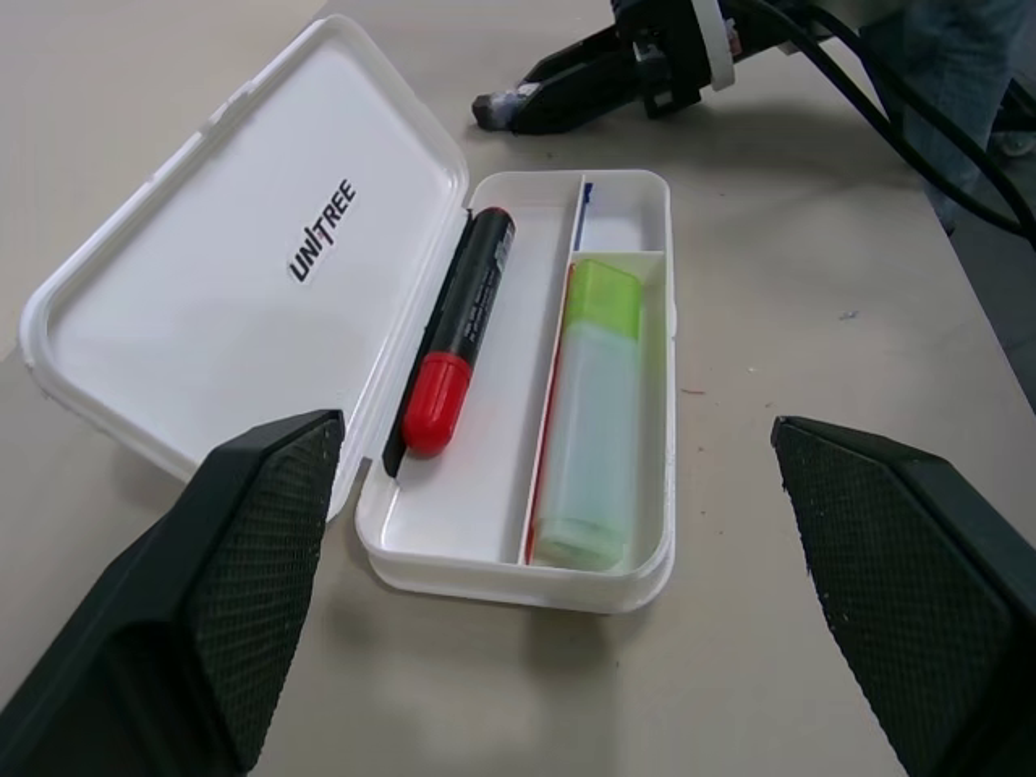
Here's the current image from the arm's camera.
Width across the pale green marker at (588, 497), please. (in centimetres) 2.6 centimetres.
